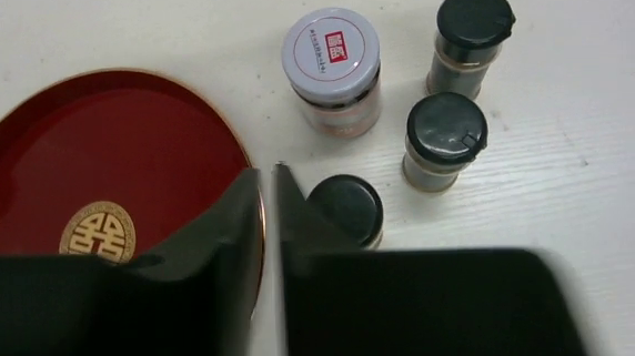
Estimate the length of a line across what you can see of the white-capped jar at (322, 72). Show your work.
True size ≈ 5.8 cm
Edges: (286, 73), (379, 71)
Apparent size = √((379 - 286)² + (73 - 71)²) = 93 px
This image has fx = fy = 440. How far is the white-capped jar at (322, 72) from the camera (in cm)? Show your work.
Distance = focal length × true size / apparent size = 440 × 5.8 / 93 = 27.4 cm
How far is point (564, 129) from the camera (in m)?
0.316
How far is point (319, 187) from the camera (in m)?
0.235
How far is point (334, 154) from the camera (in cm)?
34.7
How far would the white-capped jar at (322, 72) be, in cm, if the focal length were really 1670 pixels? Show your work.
Distance = focal length × true size / apparent size = 1670 × 5.8 / 93 = 104.2 cm
